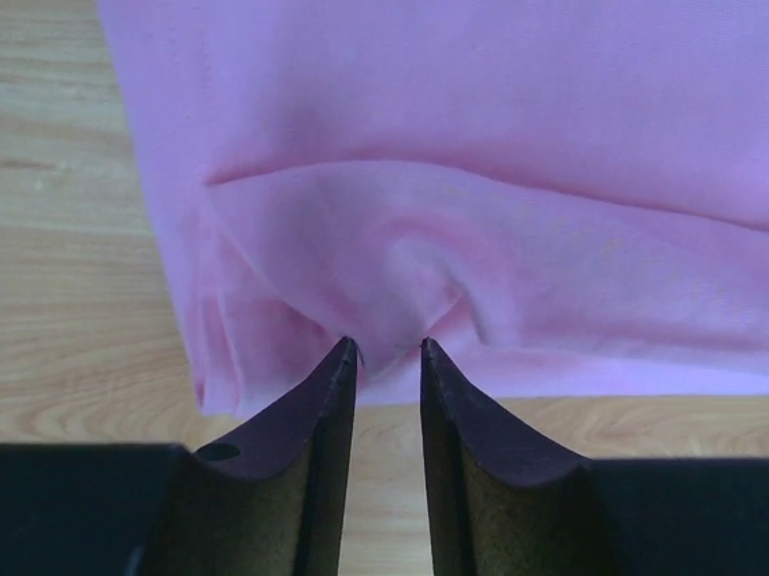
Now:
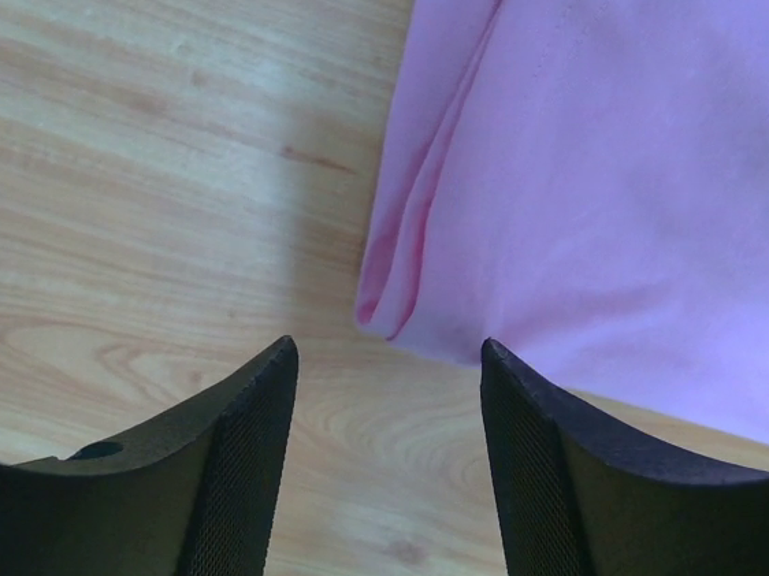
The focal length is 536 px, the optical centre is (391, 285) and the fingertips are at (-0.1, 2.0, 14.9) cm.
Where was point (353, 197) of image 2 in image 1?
[62, 194]
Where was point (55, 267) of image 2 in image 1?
out of view
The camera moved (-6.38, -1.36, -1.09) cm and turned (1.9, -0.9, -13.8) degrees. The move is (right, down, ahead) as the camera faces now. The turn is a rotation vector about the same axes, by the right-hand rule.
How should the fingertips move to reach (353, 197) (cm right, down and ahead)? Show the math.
In image 1: (62, 194)
Lens distortion: small
Without the rotation = (62, 194) rotated by (-1.9, 0.9, 13.8) degrees = (104, 139)
Parallax in x = 104 - 353 = -249 px
Pixels from centre = 104 - 391 = -287 px
Depth = (focal length * move right - pixels from centre * move ahead) / parallax = (536 * (-6.38) - (-287) * (-1.09)) / (-249) = (-3419.68 - 312.83) / (-249) = -3732.51 / (-249) = 15.0 cm
Right of the camera = (x - centre x) * depth / focal length = (353 - 391) * 15.0 / 536 = -1.1 cm
Down from the camera = (y - centre y) * depth / focal length = (197 - 285) * 15.0 / 536 = -2.5 cm
From the fingertips = (right, down, depth) - fingertips = (-1.1, -2.5, 15.0) - (-0.1, 2.0, 14.9) = (-1.0, -4.5, 0.1) cm
Between the fingers? no
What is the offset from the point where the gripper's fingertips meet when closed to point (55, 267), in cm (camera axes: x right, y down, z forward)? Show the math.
In image 1: out of view, so can't triangulate
Depth ~ 15.8 cm
Right of the camera = (x - centre x) * depth / focal length = (55 - 391) * 15.8 / 536 = -9.9 cm
Down from the camera = (y - centre y) * depth / focal length = (267 - 285) * 15.8 / 536 = -0.5 cm
From the fingertips = (right, down, depth) - fingertips = (-9.9, -0.5, 15.8) - (-0.1, 2.0, 14.9) = (-9.8, -2.5, 0.9) cm
Between the fingers? no
